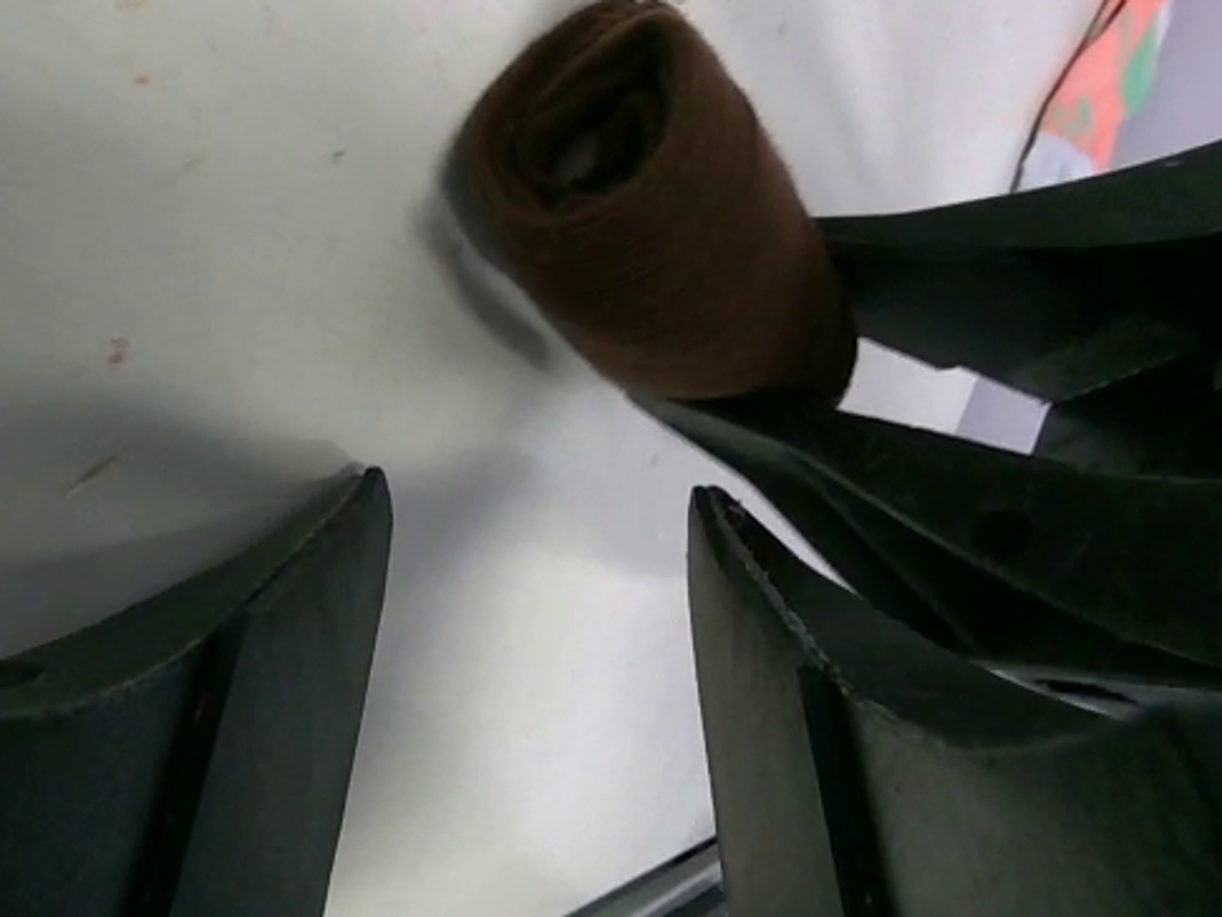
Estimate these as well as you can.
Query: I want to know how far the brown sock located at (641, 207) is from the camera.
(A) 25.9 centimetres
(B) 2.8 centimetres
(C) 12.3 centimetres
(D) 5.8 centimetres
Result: (C)
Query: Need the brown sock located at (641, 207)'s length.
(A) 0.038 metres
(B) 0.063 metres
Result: (B)
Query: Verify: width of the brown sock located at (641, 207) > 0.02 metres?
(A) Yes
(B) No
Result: (A)
